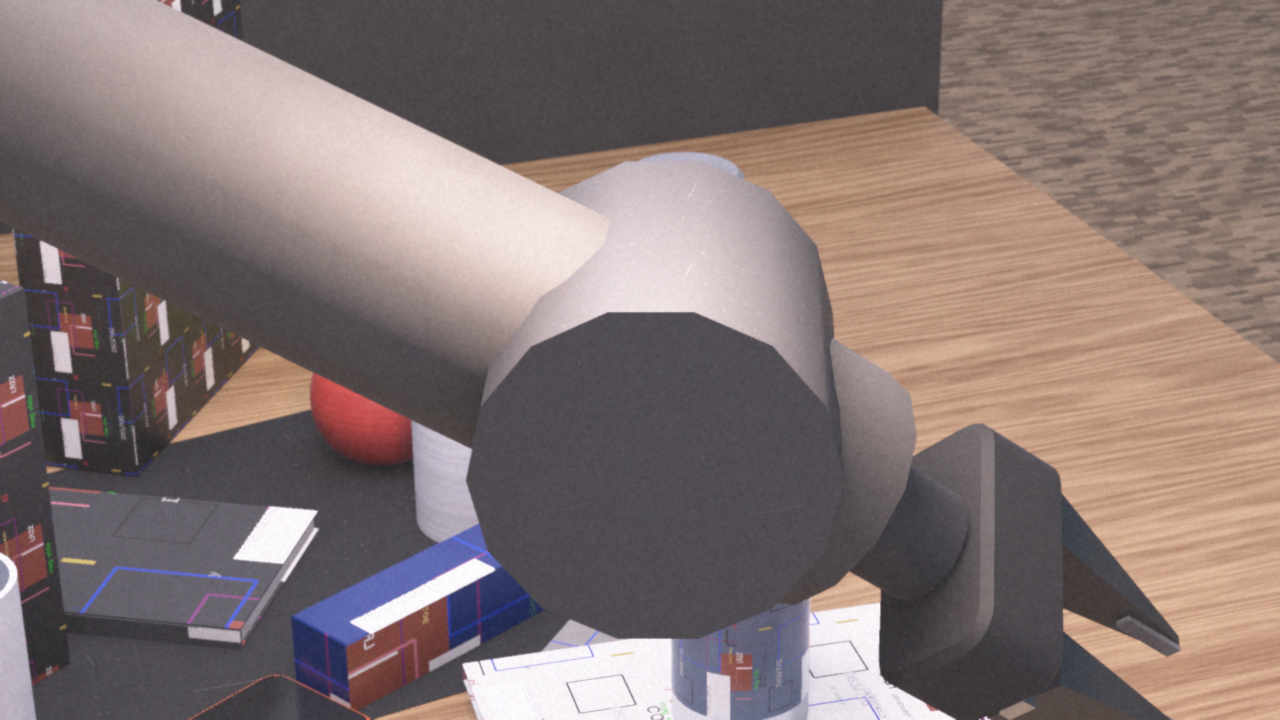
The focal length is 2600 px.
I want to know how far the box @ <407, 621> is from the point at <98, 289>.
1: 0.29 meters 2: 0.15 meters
1
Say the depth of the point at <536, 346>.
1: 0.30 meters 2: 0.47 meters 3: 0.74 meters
3
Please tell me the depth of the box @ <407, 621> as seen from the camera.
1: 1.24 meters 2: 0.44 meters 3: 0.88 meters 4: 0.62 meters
1
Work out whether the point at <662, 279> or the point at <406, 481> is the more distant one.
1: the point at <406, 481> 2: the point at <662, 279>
1
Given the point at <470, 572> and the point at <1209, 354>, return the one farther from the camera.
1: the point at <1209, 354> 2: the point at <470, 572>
1
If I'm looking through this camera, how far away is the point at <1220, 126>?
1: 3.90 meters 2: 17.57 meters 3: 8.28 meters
1
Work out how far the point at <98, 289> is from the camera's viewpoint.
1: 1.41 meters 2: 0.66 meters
1
